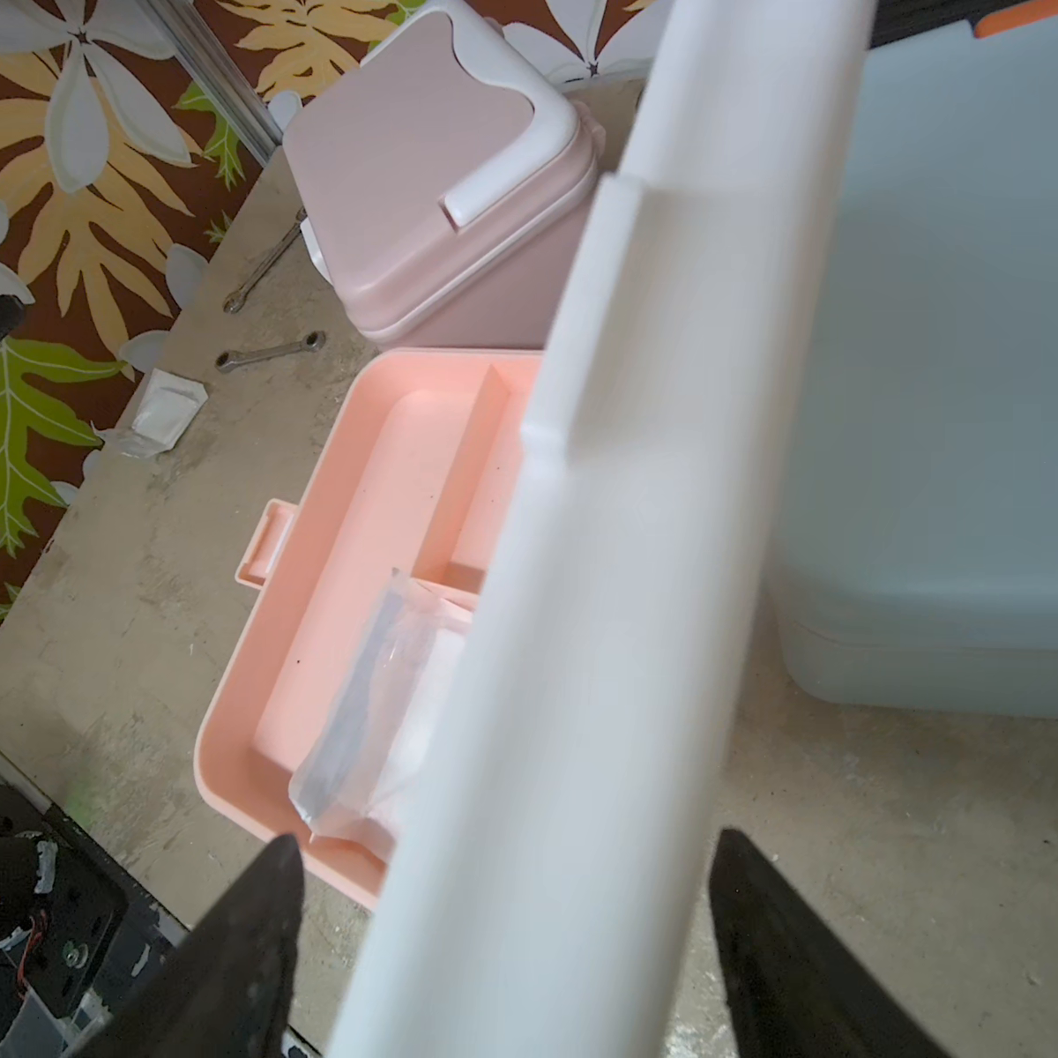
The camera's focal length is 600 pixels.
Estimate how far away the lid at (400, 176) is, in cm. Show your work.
Actual size ≈ 14.9 cm
Edges: (312, 241), (540, 76)
Apparent size = √((540 − 312)² + (241 − 76)²) = 281 px
Depth = focal length × actual size / apparent size = 600 × 14.9 / 281 = 31.8 cm
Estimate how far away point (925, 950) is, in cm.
24.0
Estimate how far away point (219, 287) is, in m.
0.693
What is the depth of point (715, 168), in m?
0.068
